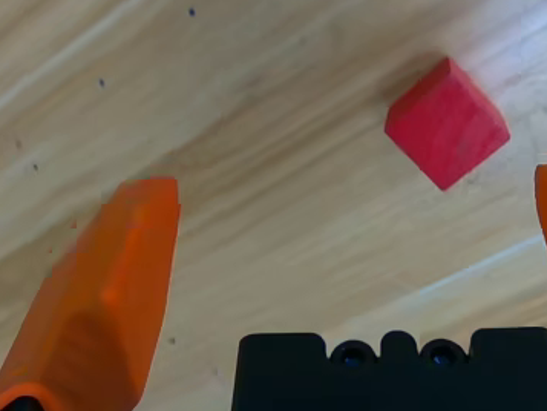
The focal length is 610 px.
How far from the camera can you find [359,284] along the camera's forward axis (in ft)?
1.15

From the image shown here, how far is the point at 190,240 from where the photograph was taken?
363 millimetres

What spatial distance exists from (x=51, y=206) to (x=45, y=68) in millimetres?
85

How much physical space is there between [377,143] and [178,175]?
11.5 centimetres

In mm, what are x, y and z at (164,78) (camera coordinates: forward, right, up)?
(325, -58, 68)

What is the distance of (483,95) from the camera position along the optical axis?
0.901 feet

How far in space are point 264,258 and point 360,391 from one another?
0.28m

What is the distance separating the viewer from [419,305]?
0.35 m

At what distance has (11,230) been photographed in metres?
0.39

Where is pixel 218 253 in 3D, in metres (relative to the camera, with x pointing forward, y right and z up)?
(0.363, -0.032, -0.028)

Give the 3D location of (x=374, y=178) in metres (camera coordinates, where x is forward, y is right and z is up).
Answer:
(0.320, 0.054, 0.015)

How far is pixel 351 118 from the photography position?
31.0cm

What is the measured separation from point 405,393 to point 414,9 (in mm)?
244

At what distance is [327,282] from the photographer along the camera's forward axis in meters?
0.35

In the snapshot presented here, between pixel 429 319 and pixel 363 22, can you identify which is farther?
pixel 429 319

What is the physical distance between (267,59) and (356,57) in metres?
0.05

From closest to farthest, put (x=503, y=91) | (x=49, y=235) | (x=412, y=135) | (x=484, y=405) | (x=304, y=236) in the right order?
(x=484, y=405) < (x=412, y=135) < (x=503, y=91) < (x=304, y=236) < (x=49, y=235)

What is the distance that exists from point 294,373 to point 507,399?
2.5cm

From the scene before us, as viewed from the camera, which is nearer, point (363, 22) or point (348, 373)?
point (348, 373)

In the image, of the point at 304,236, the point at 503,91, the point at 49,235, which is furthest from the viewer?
the point at 49,235

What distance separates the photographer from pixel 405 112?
10.37 inches

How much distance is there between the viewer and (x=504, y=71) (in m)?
0.28

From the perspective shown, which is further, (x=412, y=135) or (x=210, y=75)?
(x=210, y=75)
